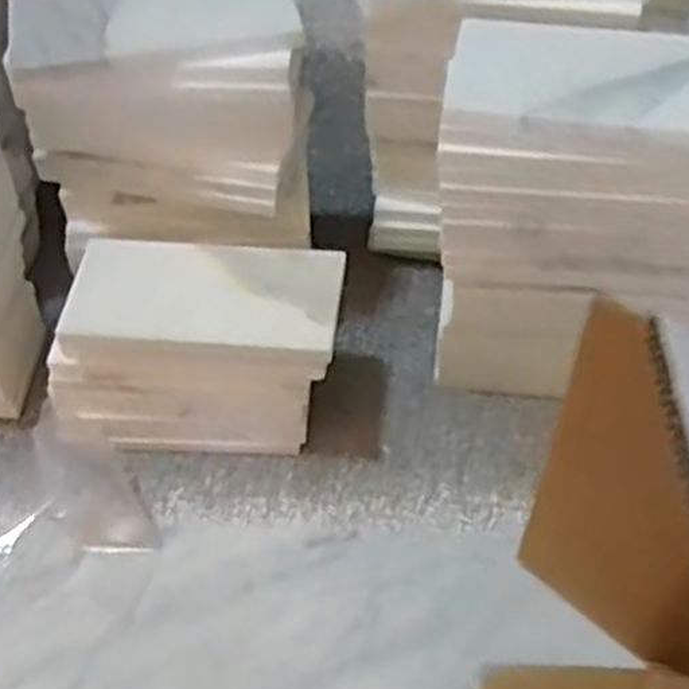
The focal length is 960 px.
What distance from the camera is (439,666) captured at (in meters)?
0.483

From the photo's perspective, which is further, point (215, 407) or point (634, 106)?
point (215, 407)

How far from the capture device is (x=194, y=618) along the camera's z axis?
0.503 m

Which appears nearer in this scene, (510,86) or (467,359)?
(510,86)

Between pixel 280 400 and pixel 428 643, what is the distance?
0.161m

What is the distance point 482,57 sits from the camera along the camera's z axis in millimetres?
514

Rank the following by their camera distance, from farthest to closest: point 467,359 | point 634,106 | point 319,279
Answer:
point 467,359 → point 319,279 → point 634,106

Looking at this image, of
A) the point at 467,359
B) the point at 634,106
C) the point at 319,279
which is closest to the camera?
the point at 634,106

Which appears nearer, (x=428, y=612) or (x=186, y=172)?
(x=428, y=612)

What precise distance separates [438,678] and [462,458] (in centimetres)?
14.9

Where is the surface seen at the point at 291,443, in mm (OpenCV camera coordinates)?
(-32, 60, 576)

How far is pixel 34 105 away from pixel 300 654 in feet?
1.094

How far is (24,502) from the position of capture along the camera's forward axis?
558 millimetres

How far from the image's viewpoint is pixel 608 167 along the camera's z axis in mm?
487

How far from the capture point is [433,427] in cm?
60.1

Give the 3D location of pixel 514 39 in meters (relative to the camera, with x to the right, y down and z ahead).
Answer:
(0.085, -0.151, 0.517)

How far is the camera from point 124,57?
528 millimetres

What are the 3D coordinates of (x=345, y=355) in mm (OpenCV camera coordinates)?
(0, 9, 636)

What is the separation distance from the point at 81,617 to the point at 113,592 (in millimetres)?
22

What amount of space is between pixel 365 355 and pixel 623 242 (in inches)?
7.34

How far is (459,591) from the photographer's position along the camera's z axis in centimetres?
51.1

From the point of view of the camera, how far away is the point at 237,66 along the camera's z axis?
52.4 cm

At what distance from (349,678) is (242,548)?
0.100 metres
